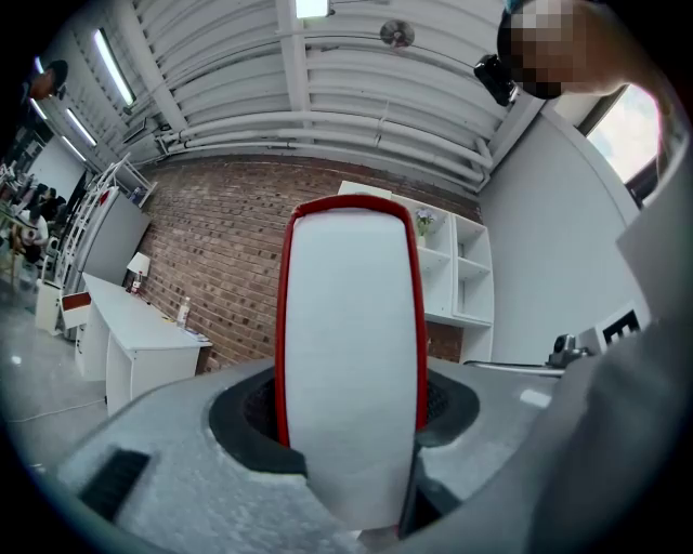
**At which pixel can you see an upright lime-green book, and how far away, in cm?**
Not in this picture.

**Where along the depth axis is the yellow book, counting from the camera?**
No yellow book visible.

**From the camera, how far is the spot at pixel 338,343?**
6.2cm.

